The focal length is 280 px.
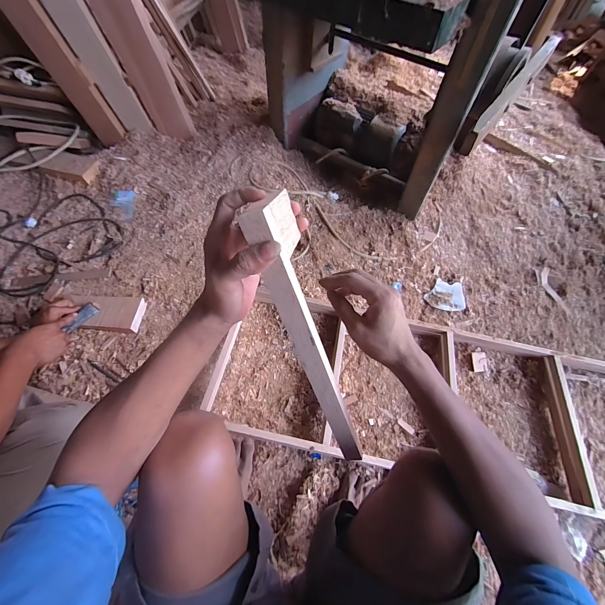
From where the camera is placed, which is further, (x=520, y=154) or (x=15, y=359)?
(x=520, y=154)

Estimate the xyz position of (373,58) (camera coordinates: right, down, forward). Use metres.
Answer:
(0.384, -1.311, 1.523)

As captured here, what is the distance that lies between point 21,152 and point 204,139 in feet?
2.250

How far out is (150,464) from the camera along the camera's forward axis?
0.292 metres

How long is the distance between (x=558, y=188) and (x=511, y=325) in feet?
2.390

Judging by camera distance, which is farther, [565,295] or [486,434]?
[565,295]

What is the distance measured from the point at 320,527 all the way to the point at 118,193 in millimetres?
1162

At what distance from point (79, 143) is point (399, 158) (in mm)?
1245

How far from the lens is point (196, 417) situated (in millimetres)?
325

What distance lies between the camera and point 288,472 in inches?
26.01

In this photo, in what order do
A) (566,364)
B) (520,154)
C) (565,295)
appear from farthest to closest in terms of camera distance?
(520,154), (565,295), (566,364)

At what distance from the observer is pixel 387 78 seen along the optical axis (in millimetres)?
1475

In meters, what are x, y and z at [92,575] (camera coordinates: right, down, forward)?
(-0.165, 0.214, 0.222)

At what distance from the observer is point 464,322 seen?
0.856 m

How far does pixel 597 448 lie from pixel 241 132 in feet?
4.858

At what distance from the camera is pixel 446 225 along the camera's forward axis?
1010 millimetres

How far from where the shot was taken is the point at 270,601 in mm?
378

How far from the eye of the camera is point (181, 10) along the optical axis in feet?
4.098

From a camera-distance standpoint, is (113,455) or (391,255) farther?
(391,255)

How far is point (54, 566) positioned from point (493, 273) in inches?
44.92

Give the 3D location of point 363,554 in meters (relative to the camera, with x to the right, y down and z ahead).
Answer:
(0.072, 0.297, 0.334)

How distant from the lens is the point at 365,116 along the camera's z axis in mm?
1077

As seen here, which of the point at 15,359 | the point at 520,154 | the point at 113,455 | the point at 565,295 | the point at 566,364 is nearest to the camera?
the point at 113,455
